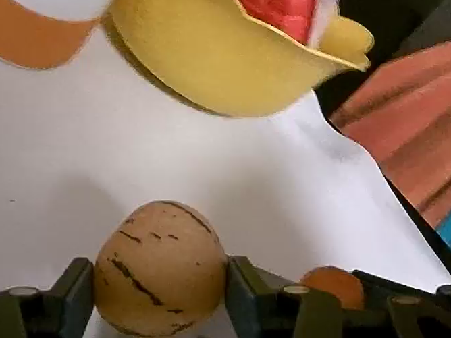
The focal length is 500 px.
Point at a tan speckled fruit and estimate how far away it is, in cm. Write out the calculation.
Position in the image: (160, 270)
Opposite edges: (115, 326), (207, 222)
Apparent size = √((207 - 115)² + (326 - 222)²) = 139 px
Physical size ≈ 4.5 cm
Depth = focal length × physical size / apparent size = 500 × 4.5 / 139 = 16.2 cm
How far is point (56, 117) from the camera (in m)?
0.28
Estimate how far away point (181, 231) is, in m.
0.16
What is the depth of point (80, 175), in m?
0.26
